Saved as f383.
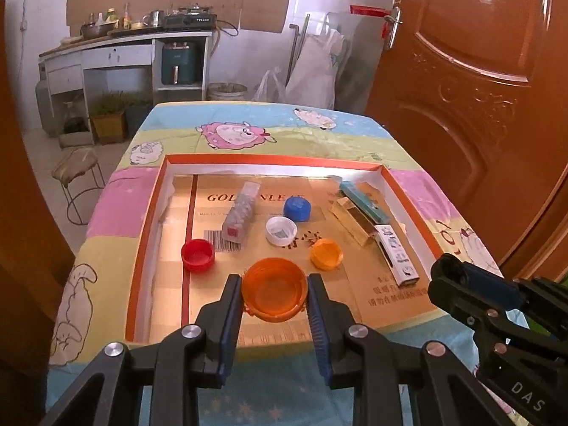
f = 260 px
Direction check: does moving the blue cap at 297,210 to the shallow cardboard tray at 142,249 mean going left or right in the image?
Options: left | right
left

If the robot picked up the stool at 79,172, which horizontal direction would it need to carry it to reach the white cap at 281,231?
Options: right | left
right

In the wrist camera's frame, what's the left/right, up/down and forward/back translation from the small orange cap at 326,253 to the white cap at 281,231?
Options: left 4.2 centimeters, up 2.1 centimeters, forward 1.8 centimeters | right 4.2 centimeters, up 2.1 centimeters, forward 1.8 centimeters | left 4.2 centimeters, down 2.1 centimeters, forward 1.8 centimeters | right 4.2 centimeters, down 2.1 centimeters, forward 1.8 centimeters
left 4.2 centimeters, up 2.1 centimeters, forward 1.8 centimeters

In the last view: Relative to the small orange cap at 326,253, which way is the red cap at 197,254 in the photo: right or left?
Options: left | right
left

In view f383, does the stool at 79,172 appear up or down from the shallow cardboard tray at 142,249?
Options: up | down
up

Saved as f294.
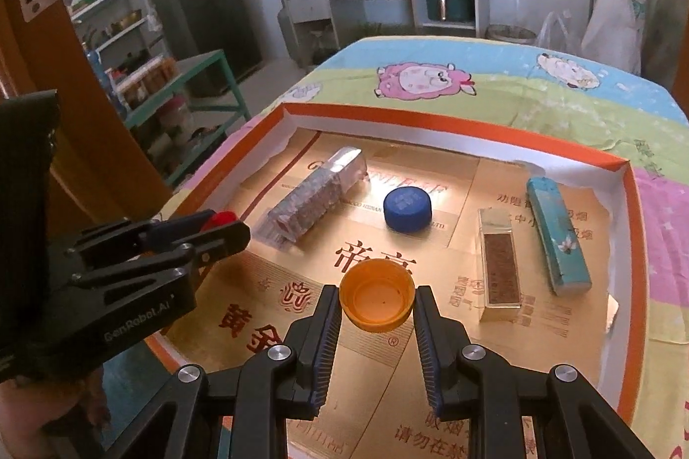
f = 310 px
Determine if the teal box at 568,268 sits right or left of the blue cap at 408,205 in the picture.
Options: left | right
right

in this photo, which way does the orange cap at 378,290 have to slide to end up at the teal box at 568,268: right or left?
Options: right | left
right

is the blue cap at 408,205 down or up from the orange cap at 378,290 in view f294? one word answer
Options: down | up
up

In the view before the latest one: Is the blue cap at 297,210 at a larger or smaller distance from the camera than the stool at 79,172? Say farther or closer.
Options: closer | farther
closer

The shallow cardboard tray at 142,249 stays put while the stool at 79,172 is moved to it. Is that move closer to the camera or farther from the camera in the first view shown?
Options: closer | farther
closer

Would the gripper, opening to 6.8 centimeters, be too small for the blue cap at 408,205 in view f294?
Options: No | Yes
No

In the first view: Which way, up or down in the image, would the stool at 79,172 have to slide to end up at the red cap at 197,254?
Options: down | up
down

